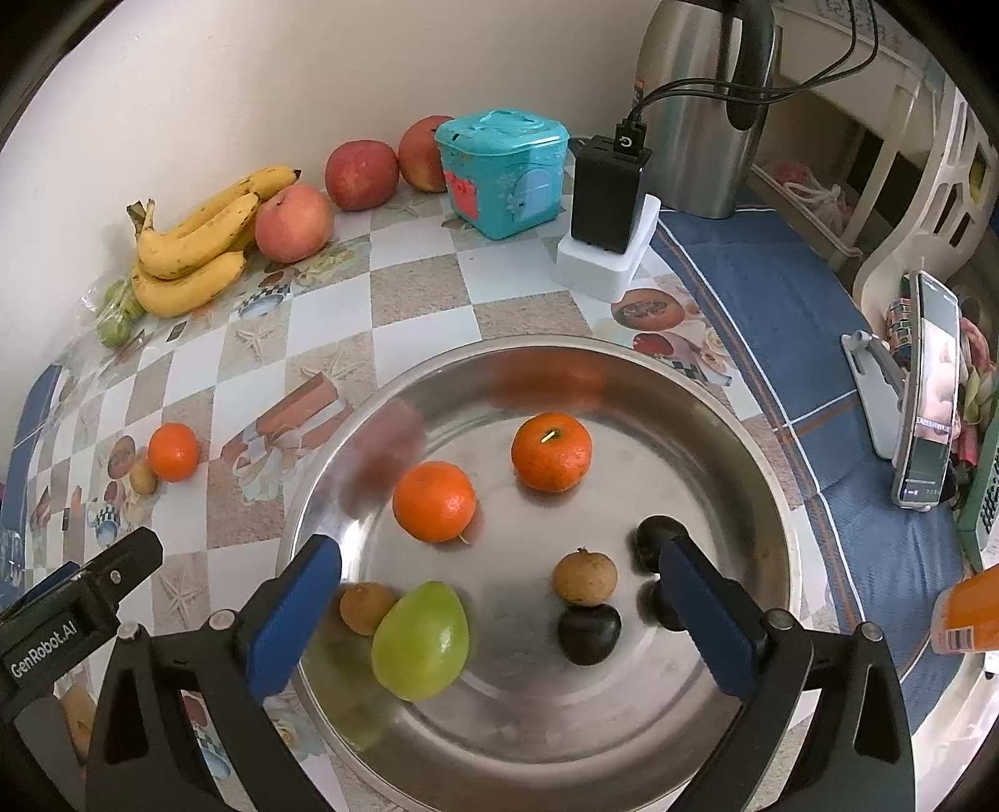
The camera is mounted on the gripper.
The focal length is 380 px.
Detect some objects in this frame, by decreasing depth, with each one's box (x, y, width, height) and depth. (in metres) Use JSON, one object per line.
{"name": "red peach", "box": [398, 115, 53, 77], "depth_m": 0.271}
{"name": "red peach", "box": [325, 140, 74, 70], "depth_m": 0.271}
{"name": "yellow banana", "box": [165, 166, 135, 72], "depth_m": 0.255}
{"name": "red peach", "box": [255, 182, 79, 81], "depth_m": 0.243}
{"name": "white power strip", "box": [551, 195, 110, 109], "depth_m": 0.221}
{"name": "teal plastic container", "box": [436, 109, 133, 131], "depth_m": 0.211}
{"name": "black power adapter", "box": [570, 119, 82, 135], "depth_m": 0.179}
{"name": "dark round fruit", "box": [634, 515, 54, 59], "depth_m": 0.154}
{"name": "dark round fruit", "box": [651, 580, 35, 52], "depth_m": 0.142}
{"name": "large metal bowl", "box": [278, 337, 522, 475], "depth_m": 0.135}
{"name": "dark round fruit", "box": [557, 604, 65, 62], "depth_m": 0.134}
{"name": "green pear", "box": [372, 582, 97, 119], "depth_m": 0.126}

